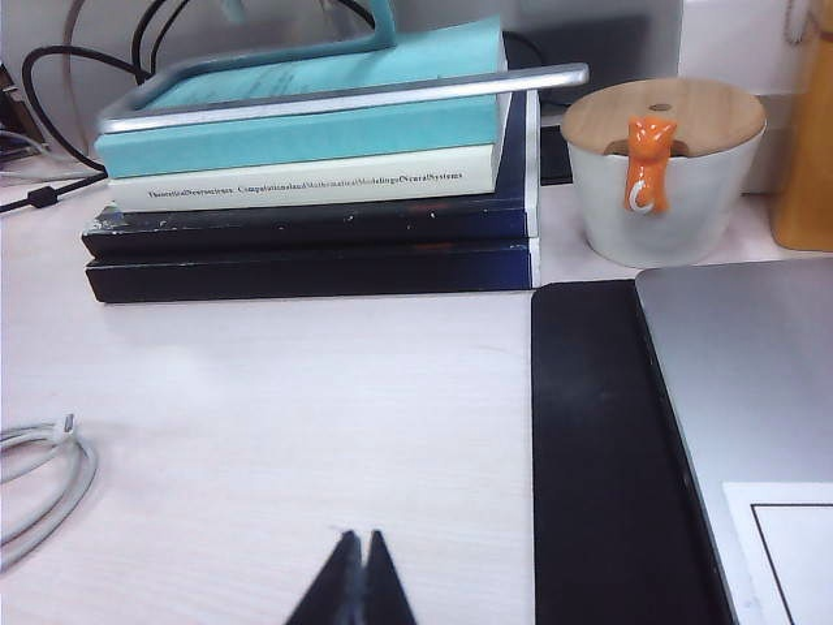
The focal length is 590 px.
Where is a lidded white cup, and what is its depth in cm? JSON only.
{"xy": [661, 168], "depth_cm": 29.5}
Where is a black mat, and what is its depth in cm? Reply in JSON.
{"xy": [607, 443], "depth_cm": 26.0}
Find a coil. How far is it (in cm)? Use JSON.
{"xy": [40, 487], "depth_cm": 28.1}
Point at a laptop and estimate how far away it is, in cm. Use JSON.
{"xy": [747, 391], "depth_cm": 25.7}
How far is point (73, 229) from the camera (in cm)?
51.8
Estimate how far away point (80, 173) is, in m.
0.625
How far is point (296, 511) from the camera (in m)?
0.252
